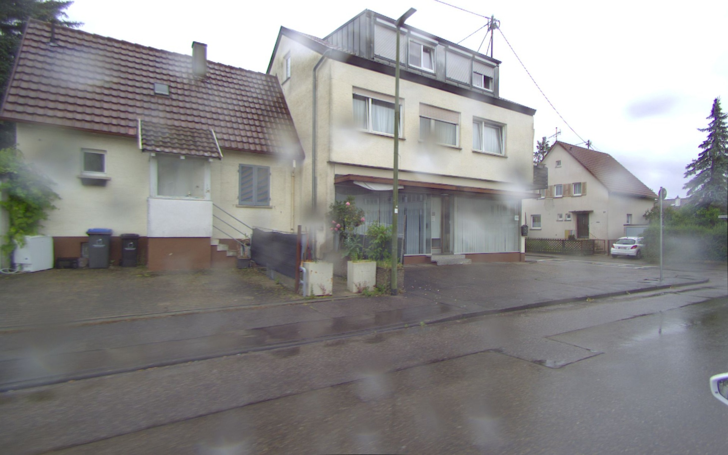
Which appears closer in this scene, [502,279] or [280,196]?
[502,279]

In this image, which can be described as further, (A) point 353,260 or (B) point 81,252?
(B) point 81,252

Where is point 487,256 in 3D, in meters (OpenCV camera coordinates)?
(5.22, 1.11, 16.21)

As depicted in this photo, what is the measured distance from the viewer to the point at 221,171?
12326mm

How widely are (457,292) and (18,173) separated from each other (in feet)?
36.6

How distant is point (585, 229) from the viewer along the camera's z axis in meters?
32.7

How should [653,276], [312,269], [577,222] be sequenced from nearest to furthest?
[312,269], [653,276], [577,222]

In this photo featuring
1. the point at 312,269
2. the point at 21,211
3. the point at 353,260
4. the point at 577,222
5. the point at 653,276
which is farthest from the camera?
the point at 577,222

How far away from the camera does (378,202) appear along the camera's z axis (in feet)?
44.1

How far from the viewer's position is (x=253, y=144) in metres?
12.6

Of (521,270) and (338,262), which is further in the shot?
(521,270)

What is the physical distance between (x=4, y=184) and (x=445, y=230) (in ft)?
44.9

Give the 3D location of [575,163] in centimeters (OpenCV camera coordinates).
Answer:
(1862, -567, 3334)

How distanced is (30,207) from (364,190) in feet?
30.3

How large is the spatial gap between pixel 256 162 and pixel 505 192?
33.4 ft

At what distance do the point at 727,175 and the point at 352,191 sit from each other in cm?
2877

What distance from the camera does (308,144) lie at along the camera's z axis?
1287 cm

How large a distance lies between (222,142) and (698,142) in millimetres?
32225

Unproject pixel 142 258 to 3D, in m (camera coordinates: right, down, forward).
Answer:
(-6.67, 0.79, 11.12)

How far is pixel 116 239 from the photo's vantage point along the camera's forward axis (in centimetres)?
1083

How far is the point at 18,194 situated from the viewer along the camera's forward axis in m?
9.18

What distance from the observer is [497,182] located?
53.7ft

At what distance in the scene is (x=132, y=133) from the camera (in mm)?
10606
